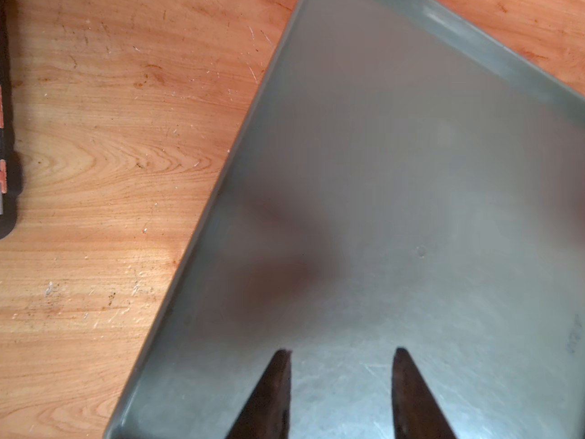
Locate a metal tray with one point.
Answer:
(418,142)

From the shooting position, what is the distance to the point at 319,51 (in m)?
0.123

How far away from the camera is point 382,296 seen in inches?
4.99

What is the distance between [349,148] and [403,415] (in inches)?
3.49

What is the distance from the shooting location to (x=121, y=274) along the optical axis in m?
0.315

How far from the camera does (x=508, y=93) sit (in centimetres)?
13.1

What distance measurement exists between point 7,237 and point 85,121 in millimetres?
113

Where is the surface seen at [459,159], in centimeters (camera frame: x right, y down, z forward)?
(7.8, -2.6, 13.0)

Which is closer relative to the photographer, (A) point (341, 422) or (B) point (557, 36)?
(A) point (341, 422)

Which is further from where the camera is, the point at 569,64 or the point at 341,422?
the point at 569,64

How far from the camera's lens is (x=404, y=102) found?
0.127m

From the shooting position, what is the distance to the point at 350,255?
126 mm

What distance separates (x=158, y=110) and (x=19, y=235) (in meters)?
0.154

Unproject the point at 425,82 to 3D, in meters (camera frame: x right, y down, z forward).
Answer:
(0.061, -0.059, 0.128)

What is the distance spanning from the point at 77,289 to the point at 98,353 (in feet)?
0.187

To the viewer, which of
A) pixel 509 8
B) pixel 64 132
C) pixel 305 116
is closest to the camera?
pixel 305 116

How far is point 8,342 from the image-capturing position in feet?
1.012

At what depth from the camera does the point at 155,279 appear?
0.318m
